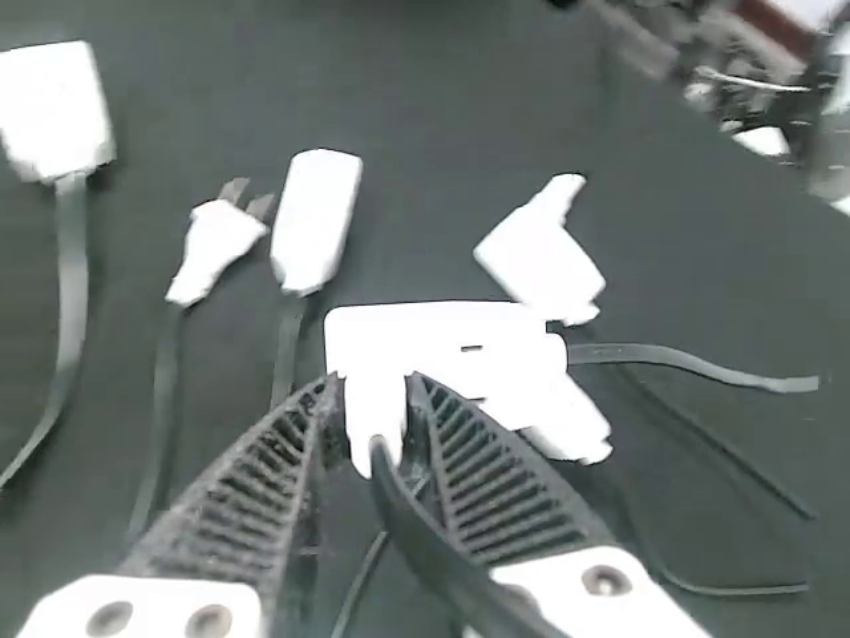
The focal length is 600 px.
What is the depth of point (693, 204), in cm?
33.7
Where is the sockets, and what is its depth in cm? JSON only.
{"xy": [53, 108], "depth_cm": 24.0}
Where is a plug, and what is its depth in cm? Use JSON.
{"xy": [214, 245], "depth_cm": 25.1}
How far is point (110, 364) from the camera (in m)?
0.23
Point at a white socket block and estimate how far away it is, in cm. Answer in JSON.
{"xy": [438, 360], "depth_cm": 13.8}
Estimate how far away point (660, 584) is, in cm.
25.9
